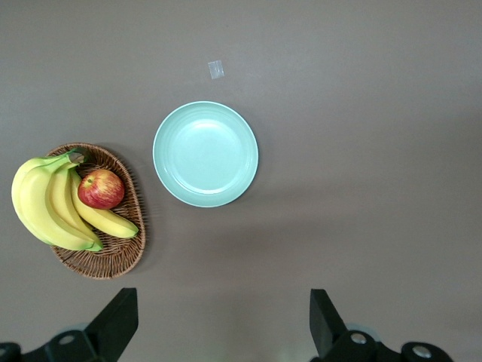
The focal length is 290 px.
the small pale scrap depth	535 millimeters
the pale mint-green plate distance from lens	560 millimeters
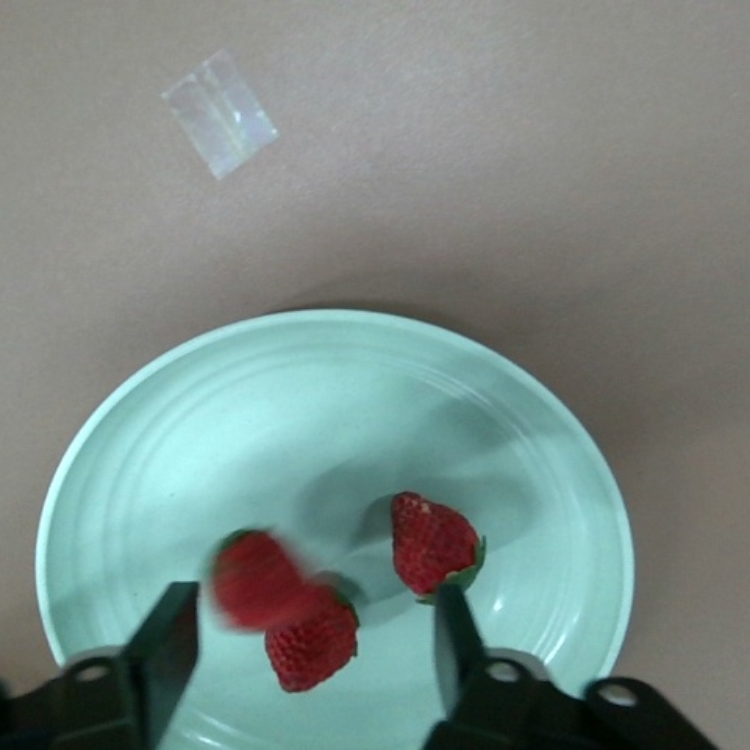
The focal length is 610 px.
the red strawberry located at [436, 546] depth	195 millimeters
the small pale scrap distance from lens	185 millimeters
